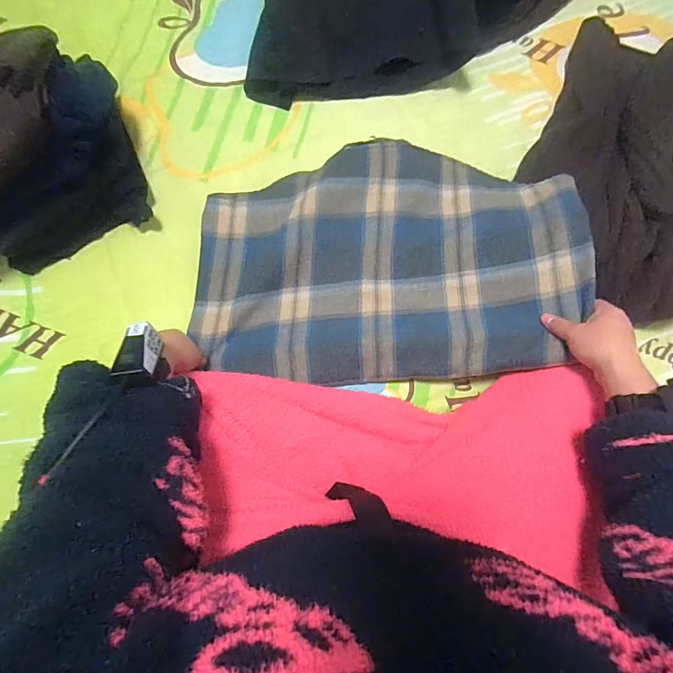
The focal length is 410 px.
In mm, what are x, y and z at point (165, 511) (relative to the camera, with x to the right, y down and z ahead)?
(-128, 131, 308)

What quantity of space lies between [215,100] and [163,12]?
0.611ft

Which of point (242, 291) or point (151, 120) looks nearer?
point (242, 291)

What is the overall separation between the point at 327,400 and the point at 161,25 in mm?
670

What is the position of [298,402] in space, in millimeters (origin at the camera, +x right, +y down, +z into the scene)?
(-48, 83, 516)

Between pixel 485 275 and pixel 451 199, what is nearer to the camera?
pixel 485 275

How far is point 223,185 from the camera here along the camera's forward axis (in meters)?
0.620

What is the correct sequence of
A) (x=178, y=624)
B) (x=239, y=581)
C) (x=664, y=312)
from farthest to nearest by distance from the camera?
(x=664, y=312) > (x=239, y=581) > (x=178, y=624)

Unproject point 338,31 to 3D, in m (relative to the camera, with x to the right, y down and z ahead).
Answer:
(0.003, -0.469, 0.631)

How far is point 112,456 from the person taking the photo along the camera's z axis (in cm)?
29.6

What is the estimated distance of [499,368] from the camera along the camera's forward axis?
521mm

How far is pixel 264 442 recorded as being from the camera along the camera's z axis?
1.499 ft

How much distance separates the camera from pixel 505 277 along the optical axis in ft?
1.762

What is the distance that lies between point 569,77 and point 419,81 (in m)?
0.232

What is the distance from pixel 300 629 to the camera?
0.214 metres

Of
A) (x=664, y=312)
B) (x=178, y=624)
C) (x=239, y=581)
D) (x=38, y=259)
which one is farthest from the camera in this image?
(x=38, y=259)

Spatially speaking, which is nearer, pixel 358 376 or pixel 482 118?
pixel 358 376

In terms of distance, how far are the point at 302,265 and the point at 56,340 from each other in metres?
0.374

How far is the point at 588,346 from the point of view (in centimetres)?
44.7

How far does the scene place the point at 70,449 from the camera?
293mm

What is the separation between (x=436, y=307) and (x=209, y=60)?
53.8cm

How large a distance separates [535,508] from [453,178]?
452 millimetres

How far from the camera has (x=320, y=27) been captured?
62.7 cm
